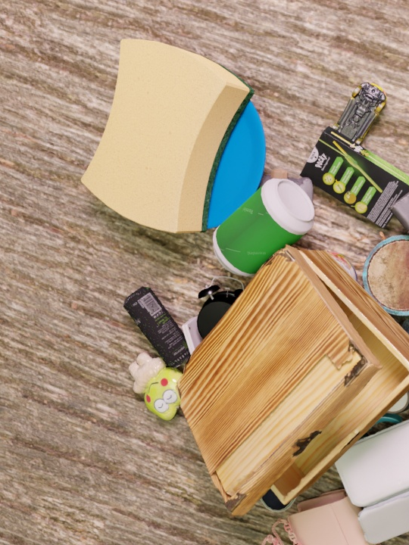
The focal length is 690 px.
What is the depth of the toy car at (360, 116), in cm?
99.4
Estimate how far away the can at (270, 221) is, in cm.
96.6
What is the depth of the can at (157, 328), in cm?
111.8
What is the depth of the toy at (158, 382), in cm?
114.6
